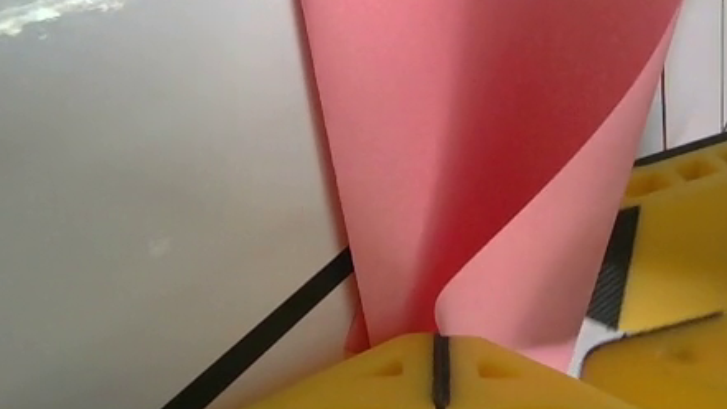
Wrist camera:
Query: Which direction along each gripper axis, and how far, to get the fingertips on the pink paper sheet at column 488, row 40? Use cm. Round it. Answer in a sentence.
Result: Relative to the jaws and in their own frame, the pink paper sheet at column 488, row 40 is 1 cm to the right, 4 cm up and 3 cm forward.
